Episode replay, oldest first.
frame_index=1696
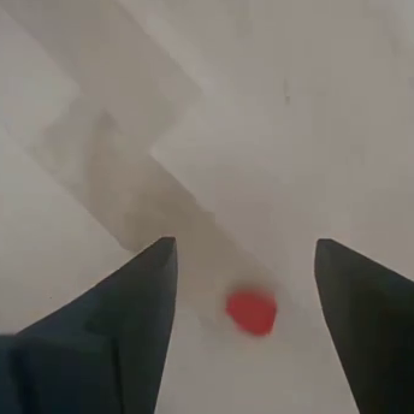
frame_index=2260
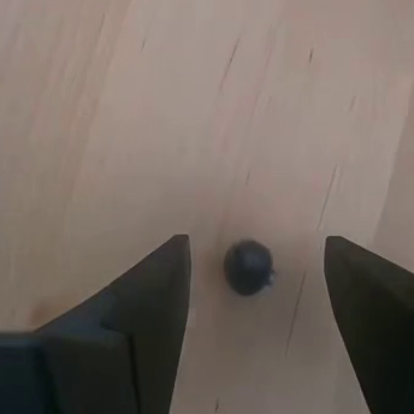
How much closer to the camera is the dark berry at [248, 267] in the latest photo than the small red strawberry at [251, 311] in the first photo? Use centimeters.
10.4cm

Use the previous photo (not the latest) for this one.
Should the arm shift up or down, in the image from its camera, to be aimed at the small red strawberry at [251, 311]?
down

